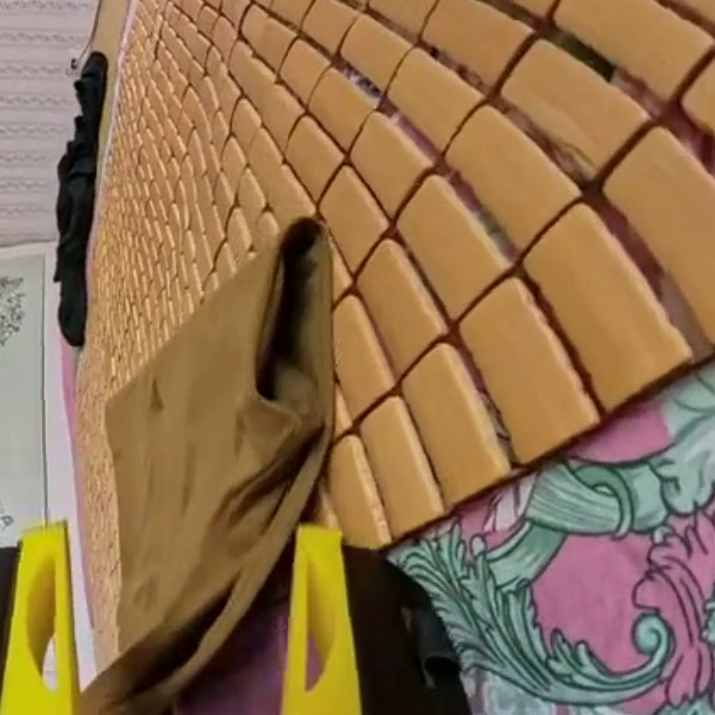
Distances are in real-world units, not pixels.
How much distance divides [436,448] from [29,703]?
0.368 feet

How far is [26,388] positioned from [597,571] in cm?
172.5

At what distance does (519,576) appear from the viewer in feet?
0.348

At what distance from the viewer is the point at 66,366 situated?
142.4 centimetres

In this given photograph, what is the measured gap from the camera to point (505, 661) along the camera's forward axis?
0.102 metres

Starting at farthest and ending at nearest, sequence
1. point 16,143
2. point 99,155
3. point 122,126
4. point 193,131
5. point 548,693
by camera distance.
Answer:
point 16,143 > point 99,155 > point 122,126 > point 193,131 > point 548,693

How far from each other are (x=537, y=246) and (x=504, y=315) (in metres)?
0.018

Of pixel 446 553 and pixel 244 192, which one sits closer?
pixel 446 553

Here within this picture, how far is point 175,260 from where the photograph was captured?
0.377m

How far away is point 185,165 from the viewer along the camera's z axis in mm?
375

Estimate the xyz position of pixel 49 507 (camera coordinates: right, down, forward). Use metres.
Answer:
(-0.908, 0.410, 1.158)

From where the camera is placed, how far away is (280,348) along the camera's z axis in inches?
7.74

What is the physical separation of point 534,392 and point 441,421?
1.14 inches

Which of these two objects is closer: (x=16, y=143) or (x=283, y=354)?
(x=283, y=354)

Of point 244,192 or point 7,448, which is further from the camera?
point 7,448

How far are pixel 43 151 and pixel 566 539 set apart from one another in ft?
6.741

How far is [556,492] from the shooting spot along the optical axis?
0.340 ft

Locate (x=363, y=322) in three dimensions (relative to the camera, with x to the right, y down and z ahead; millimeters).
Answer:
(2, -11, 160)

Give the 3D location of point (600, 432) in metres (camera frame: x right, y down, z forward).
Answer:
(0.051, 0.012, 0.097)

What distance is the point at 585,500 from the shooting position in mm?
98

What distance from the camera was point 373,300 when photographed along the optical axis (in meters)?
0.157

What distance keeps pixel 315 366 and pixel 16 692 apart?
14.4 centimetres

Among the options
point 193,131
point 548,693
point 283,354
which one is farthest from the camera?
point 193,131
